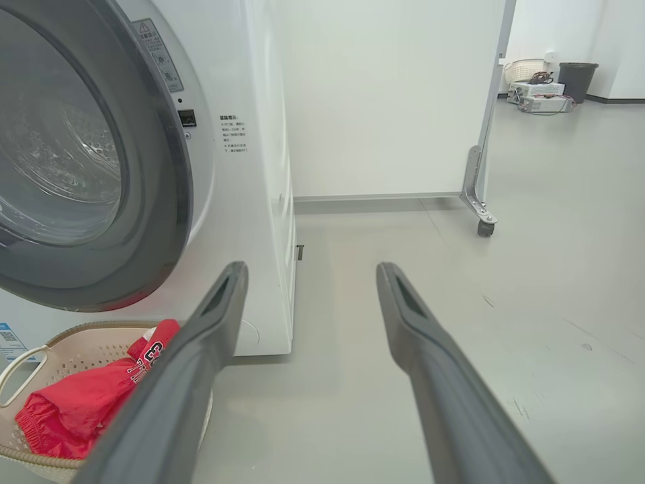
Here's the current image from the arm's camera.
Question: Find the distance between the dark bin at (578, 83) and the camera.
A. 2.629 metres
B. 1.485 metres
C. 4.654 metres
Answer: A.

Question: How far is it from the point at (13, 289) over to the dark bin at (578, 83)?
A. 7.841 metres
B. 5.255 metres
C. 3.522 metres
Answer: C.

Question: At what distance from the camera does the point at (13, 289) appear?
A. 0.144 metres
B. 0.084 metres
C. 0.426 metres
D. 0.247 metres
Answer: C.

Question: Need depth of the point at (640, 162) from the camera.
A. 1.504 metres
B. 0.341 metres
C. 3.160 metres
D. 0.716 metres
Answer: A.

